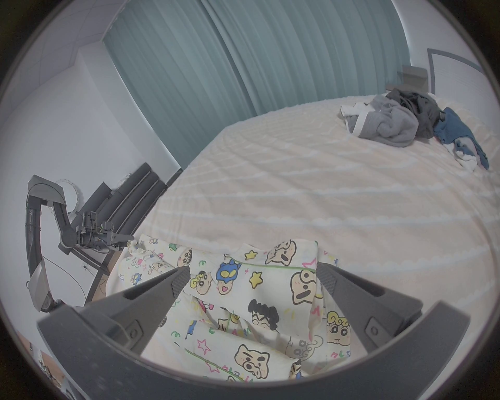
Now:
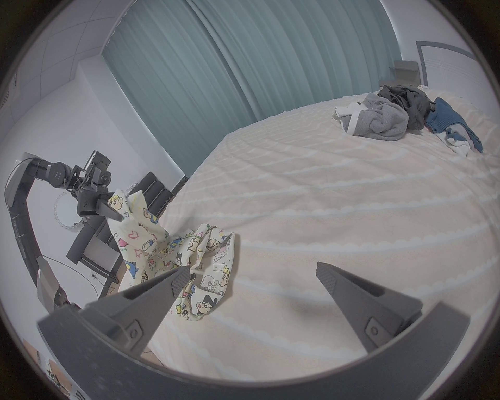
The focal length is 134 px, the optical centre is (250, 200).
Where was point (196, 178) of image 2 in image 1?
[189, 172]
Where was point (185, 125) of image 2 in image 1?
[183, 116]
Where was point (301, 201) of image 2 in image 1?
[300, 207]
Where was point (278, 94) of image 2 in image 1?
[281, 89]
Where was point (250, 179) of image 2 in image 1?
[245, 178]
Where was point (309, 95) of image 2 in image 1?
[313, 92]
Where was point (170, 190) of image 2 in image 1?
[165, 182]
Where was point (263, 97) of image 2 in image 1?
[265, 91]
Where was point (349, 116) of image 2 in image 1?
[356, 116]
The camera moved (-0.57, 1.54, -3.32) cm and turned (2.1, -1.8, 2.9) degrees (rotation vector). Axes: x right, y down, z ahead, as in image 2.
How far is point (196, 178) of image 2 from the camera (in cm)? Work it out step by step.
In image 1: (189, 172)
Lens distortion: small
With the camera's turn undone = (189, 172) rotated by (-2.1, 1.8, -2.9) degrees = (193, 180)
Parallax in x = 193 - 196 = -3 px, too small to triangulate
Depth by eye: about 74.2 cm
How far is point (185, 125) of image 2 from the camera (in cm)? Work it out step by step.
In image 1: (183, 116)
Lens distortion: too large to triangulate
Depth by eye: about 164.5 cm
